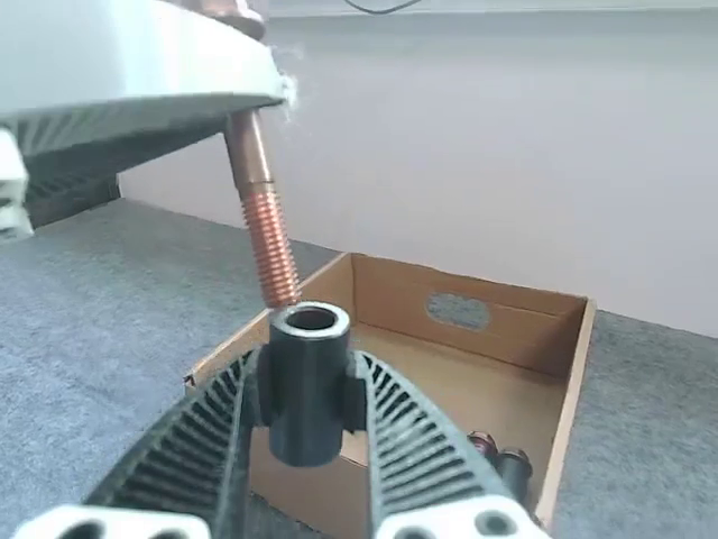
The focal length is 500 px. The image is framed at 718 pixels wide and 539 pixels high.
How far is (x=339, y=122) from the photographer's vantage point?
1.610 feet

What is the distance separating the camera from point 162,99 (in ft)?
0.264

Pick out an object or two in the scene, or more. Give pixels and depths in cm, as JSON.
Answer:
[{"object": "dark grey sleeve", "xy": [305, 376], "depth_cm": 11.4}]

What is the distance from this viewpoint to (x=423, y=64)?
0.426 m

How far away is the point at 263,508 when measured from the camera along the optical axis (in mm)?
271

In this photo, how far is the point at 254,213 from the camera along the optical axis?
4.50 inches

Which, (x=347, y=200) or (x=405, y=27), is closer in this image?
(x=405, y=27)

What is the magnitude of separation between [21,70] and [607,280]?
0.435 metres

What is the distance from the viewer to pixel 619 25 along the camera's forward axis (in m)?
0.346

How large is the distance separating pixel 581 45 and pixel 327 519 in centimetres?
35.0

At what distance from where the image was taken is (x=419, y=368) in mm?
369

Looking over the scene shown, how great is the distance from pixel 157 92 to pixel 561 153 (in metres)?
0.377

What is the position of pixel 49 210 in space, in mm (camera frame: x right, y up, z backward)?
(-407, 76, -653)

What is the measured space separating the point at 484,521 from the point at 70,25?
0.091m

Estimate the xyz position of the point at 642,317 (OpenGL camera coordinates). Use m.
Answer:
(0.229, -0.040, -0.424)

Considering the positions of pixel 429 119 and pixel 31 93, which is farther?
pixel 429 119

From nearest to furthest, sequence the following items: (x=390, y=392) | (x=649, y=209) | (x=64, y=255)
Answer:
(x=390, y=392) < (x=649, y=209) < (x=64, y=255)

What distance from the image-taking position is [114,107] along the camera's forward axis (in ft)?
0.248
